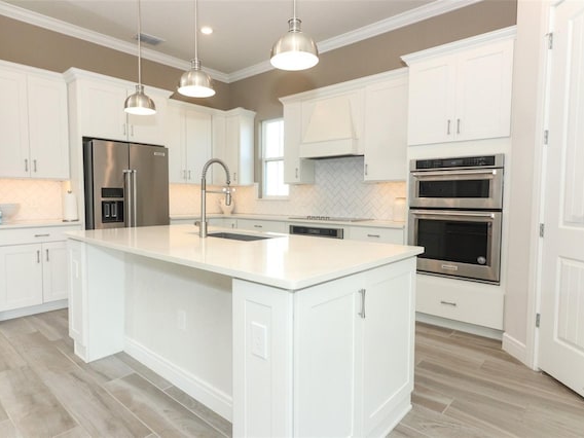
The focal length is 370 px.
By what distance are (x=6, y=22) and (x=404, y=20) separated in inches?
166

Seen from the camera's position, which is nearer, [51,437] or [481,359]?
[51,437]

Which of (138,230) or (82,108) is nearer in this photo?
(138,230)

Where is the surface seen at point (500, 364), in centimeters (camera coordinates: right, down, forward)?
(149, 104, 271)

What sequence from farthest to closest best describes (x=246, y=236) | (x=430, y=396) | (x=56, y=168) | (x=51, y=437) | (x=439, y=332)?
(x=56, y=168)
(x=439, y=332)
(x=246, y=236)
(x=430, y=396)
(x=51, y=437)

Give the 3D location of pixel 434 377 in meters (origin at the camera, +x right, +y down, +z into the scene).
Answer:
(0.94, 1.05, 2.49)

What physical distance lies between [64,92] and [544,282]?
4.78m

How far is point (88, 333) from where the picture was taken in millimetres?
2610

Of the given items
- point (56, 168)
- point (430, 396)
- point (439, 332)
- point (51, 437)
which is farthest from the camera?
point (56, 168)

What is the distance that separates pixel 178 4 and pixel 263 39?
118 cm

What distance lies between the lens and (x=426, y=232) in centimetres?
349

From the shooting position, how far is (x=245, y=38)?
14.8 ft

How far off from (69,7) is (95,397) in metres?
3.78

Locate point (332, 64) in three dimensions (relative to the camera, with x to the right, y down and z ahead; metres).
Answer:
(0.51, -1.96, 4.71)

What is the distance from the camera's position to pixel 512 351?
287cm

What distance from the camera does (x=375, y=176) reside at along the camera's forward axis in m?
4.04

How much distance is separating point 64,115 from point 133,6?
4.49 ft

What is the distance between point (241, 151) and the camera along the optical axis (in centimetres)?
542

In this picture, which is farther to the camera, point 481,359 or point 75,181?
point 75,181

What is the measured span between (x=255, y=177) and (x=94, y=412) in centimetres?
408

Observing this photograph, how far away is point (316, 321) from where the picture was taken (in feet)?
4.56

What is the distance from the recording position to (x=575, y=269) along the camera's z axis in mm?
2343

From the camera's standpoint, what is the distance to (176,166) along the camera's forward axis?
5015 mm
